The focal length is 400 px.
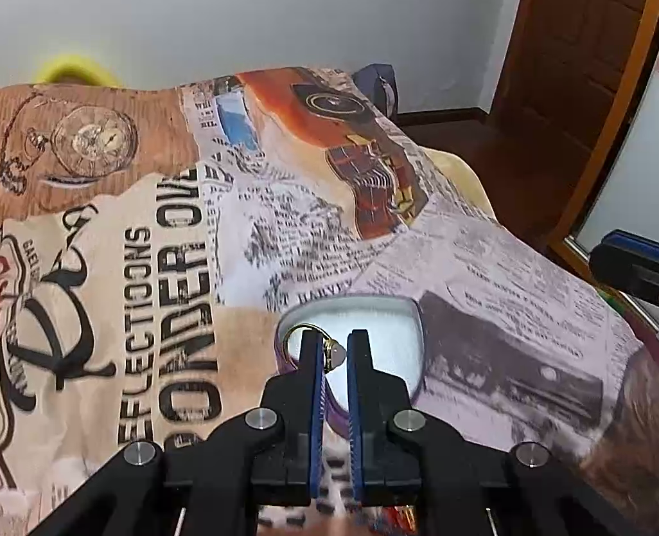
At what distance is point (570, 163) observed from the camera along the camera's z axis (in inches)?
65.07

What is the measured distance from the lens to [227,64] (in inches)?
49.67

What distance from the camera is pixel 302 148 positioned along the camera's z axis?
0.571m

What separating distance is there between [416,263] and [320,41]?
1.361 m

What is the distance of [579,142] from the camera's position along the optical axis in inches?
61.73

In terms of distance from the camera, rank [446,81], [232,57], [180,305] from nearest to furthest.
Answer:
[180,305], [232,57], [446,81]

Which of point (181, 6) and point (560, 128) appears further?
point (560, 128)

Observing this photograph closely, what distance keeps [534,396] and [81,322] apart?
0.327 m

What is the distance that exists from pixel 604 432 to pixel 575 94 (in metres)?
1.871

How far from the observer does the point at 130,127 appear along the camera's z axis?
0.490m

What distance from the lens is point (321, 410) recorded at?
89 millimetres

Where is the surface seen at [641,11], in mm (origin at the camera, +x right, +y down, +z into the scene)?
(1336, -1067, 1009)

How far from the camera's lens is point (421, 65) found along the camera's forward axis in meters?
1.693

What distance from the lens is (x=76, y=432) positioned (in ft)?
0.607

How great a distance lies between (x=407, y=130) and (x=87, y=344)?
6.292ft

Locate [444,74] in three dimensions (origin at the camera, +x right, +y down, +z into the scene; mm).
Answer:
(592, -991, 1806)

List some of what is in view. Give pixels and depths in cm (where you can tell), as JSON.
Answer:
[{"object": "gold ring", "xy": [329, 346]}, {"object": "printed blanket", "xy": [157, 280], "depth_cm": 29.1}, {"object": "heart-shaped jewelry box", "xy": [374, 330]}]

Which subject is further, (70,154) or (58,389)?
(70,154)
